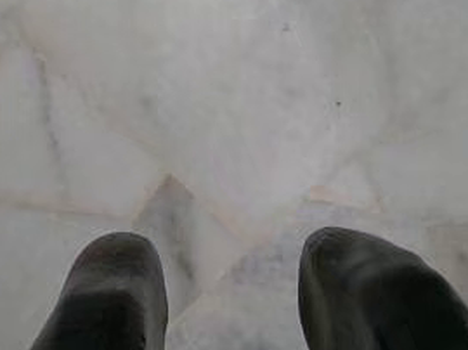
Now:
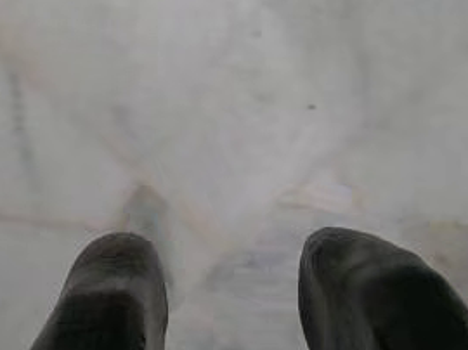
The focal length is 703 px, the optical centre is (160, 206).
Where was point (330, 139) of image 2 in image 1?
[356, 136]
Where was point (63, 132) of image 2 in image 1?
[89, 122]
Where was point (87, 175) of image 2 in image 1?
[113, 166]
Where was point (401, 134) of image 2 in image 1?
[427, 132]
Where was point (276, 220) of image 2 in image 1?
[300, 216]
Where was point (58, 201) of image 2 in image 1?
[83, 192]
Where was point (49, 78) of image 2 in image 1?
[76, 68]
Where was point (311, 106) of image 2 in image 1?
[337, 102]
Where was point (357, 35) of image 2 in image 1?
[386, 32]
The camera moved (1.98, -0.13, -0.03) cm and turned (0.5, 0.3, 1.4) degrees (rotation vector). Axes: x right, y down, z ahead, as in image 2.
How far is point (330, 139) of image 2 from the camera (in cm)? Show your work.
In image 1: (356, 136)
Lens distortion: small
Without the rotation = (356, 136) rotated by (-0.5, -0.3, -1.4) degrees = (350, 138)
Disparity in x = 350 - 330 = 20 px
Pixels from centre = 350 - 160 = 190 px
Depth = (focal length · move right - pixels from centre · move ahead) / disparity = (703 · 1.98 - 190 · (-0.03)) / 20 = (1391.94 - (-5.7)) / 20 = 1397.64 / 20 = 69.9 cm
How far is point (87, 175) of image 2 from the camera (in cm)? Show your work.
In image 1: (113, 166)
Lens distortion: small
Without the rotation = (113, 166) rotated by (-0.5, -0.3, -1.4) degrees = (108, 173)
Disparity in x = 108 - 87 = 21 px
Pixels from centre = 108 - 160 = -52 px
Depth = (focal length · move right - pixels from centre · move ahead) / disparity = (703 · 1.98 - (-52) · (-0.03)) / 21 = (1391.94 - 1.56) / 21 = 1390.38 / 21 = 66.2 cm
